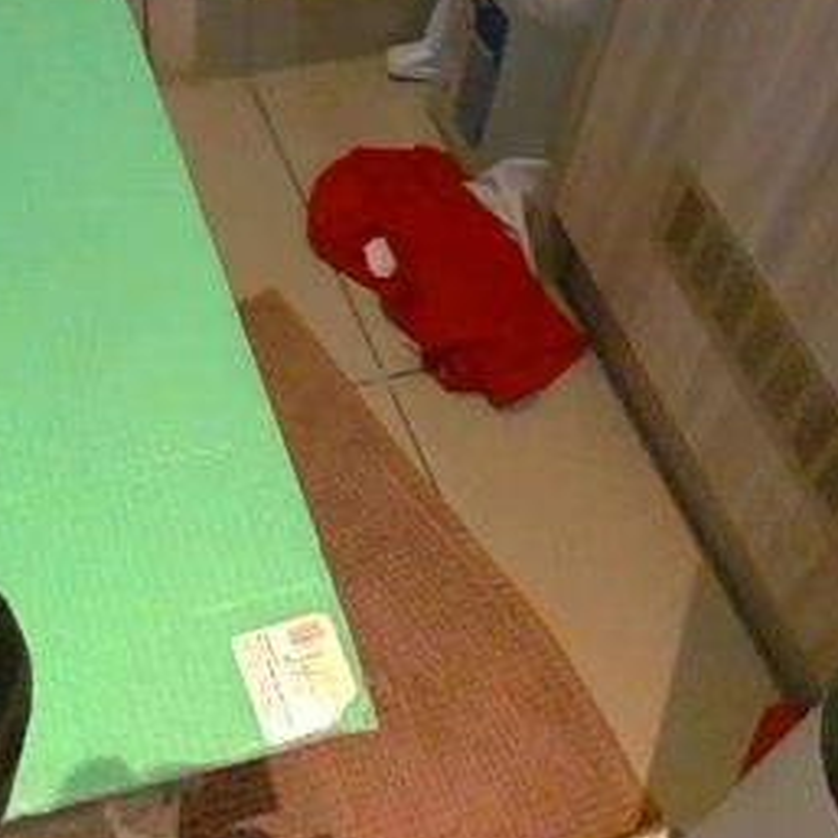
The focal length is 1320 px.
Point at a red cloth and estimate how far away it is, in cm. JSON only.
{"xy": [461, 291], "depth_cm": 103.6}
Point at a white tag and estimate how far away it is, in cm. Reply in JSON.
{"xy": [295, 673], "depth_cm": 30.2}
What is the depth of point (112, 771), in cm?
28.6
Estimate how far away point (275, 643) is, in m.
0.306
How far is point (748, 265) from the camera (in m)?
0.827
